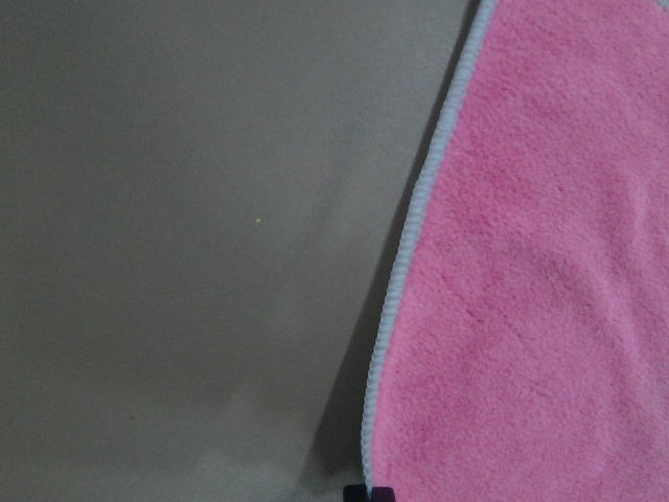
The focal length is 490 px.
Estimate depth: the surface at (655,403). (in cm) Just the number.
21.6
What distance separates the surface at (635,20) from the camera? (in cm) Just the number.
20.3
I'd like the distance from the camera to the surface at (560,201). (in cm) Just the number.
19.2
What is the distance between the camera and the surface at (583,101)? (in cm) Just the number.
19.4
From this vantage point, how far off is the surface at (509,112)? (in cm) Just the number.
18.3
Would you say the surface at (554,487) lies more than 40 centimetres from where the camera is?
No.
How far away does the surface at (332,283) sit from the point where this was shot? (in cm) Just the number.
16.7
